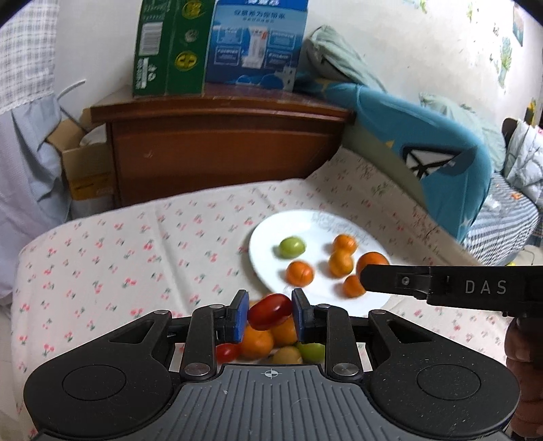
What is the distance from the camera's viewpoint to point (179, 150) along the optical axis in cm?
39.8

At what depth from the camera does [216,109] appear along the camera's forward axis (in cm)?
36.3

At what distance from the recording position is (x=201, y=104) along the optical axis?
349 millimetres

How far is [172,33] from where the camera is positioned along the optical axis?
0.261 m

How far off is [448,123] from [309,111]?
250 mm

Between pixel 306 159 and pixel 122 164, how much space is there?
36.0 centimetres

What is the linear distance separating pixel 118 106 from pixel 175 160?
0.473ft

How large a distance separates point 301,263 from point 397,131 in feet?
0.976

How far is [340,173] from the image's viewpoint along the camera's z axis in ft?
1.600

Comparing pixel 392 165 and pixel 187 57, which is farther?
pixel 392 165

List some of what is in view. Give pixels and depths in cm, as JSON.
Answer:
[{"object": "cherry-print cloth", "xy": [135, 257], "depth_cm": 28.8}, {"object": "red cherry tomato", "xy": [269, 310], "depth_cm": 14.1}, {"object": "blue cushion", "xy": [424, 163], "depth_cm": 34.2}, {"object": "white plate", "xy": [263, 241], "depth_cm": 34.0}, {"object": "wooden headboard", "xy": [217, 152], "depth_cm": 43.0}]

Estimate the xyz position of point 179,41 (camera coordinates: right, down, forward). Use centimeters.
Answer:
(-13.7, -28.3, 27.4)

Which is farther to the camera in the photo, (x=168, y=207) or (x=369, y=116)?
(x=369, y=116)

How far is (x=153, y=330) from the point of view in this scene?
0.256 feet

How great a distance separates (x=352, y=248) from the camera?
0.343 meters

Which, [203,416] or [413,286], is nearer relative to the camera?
[203,416]

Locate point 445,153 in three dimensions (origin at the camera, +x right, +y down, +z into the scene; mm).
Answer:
(261, -122, 304)

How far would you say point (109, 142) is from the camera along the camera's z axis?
338 mm
